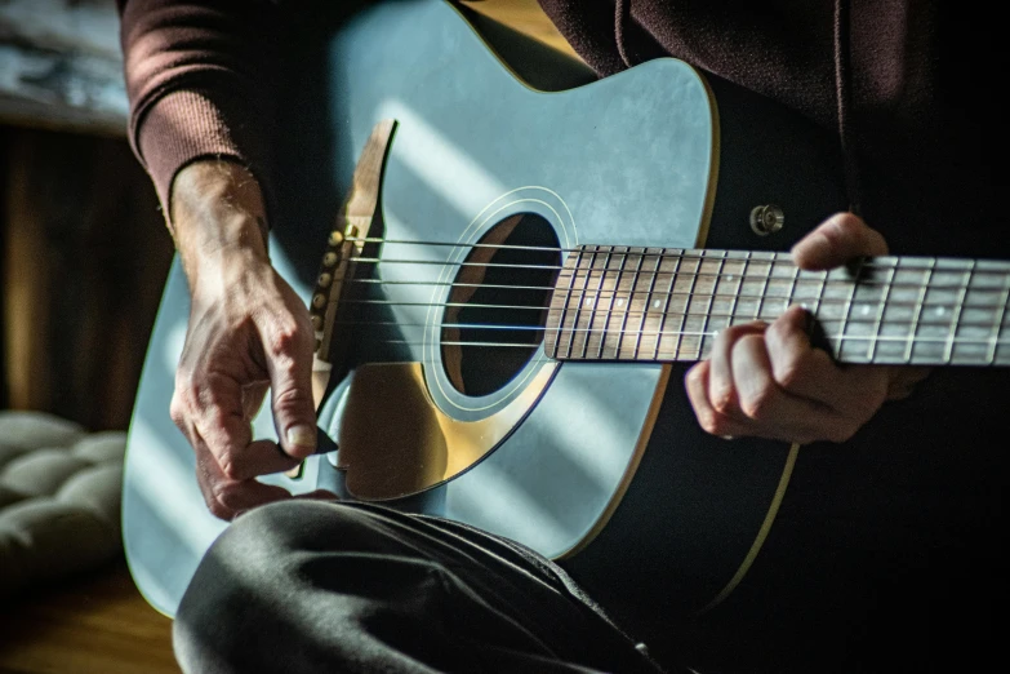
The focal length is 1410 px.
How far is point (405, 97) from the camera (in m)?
0.816
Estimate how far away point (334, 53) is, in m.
0.872
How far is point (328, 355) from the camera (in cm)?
78.4
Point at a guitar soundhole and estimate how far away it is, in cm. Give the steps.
Position in the image: (499, 304)
Edges: (465, 394), (534, 214)
Span in the image = sqrt((534 - 465)^2 + (394 - 214)^2) = 193 px
Real span: about 10.0 cm
Depth = focal length * real span / span in the image = 1410 * 10.0 / 193 = 73.1 cm
